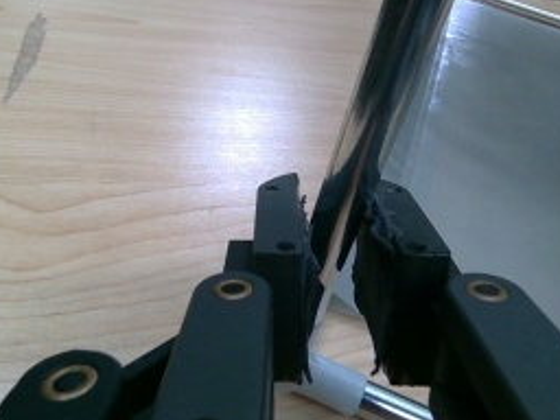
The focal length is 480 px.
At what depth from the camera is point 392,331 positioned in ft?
0.260

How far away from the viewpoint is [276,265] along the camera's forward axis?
7.8 centimetres

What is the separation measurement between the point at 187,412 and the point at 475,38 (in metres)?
0.416

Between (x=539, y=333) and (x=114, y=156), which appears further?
(x=114, y=156)

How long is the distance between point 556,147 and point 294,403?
0.778 feet

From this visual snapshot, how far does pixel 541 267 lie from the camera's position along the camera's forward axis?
19.3cm

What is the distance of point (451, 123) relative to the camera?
0.271 m

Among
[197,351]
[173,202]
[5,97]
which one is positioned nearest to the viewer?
[197,351]

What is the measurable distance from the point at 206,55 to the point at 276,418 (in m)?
0.210

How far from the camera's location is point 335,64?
11.62 inches

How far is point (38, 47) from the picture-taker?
23.7 cm

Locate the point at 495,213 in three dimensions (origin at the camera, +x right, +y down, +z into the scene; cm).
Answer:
(9.8, 0.2, 21.5)

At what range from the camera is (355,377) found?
0.117 meters

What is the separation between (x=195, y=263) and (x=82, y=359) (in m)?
0.098

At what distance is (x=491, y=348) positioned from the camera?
61 mm

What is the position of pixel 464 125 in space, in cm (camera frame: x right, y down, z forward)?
(10.6, -4.8, 27.2)

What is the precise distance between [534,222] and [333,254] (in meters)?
0.161

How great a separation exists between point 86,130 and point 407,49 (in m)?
0.159

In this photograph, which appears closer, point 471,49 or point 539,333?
point 539,333

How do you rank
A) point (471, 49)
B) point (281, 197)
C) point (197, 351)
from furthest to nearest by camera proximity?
point (471, 49)
point (281, 197)
point (197, 351)

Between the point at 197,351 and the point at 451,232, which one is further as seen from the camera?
the point at 451,232

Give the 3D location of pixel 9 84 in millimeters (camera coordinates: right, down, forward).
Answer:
(-120, -56, 210)

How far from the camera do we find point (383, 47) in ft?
0.249
